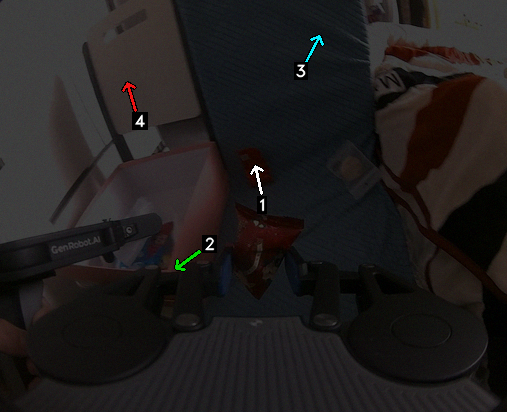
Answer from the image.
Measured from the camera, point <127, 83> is 47.4 centimetres away.
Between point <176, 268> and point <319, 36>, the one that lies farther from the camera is point <319, 36>.
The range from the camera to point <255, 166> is 52.7 centimetres.
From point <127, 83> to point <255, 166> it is 39.2 centimetres.
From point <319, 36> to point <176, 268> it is 46.0 centimetres.
